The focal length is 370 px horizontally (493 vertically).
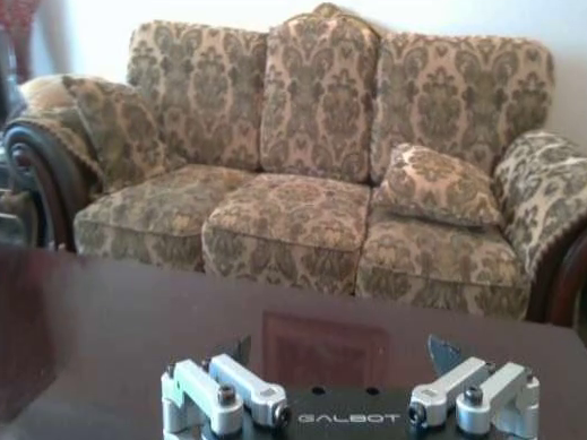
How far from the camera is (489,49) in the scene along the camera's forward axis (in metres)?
1.535

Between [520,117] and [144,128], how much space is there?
1.655 meters

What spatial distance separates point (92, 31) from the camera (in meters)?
2.297

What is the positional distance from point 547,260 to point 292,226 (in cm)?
79.6

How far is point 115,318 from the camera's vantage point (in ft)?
2.477

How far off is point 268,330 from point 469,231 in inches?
33.03

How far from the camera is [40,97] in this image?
6.109 feet

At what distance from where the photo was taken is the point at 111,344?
686mm

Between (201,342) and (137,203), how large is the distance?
2.844 feet

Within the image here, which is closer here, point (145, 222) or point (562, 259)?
point (562, 259)

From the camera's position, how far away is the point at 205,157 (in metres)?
1.870

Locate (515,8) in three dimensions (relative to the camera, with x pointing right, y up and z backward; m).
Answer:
(1.084, 0.777, -1.717)

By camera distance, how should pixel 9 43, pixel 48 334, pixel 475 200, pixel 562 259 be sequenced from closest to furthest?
pixel 48 334 → pixel 562 259 → pixel 475 200 → pixel 9 43

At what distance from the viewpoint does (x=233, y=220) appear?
4.251 ft

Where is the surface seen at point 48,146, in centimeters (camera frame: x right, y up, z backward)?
(-92.7, 20.9, -144.5)

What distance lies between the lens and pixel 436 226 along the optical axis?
4.100 ft

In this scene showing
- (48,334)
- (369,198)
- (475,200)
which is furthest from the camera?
(369,198)

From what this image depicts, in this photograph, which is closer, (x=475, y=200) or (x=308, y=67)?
(x=475, y=200)

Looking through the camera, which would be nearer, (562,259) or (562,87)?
(562,259)

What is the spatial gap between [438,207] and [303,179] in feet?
2.123

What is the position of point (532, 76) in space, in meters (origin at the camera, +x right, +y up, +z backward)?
(1.017, 0.460, -1.491)

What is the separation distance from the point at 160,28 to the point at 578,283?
1.951 meters

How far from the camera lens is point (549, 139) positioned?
137.9 cm
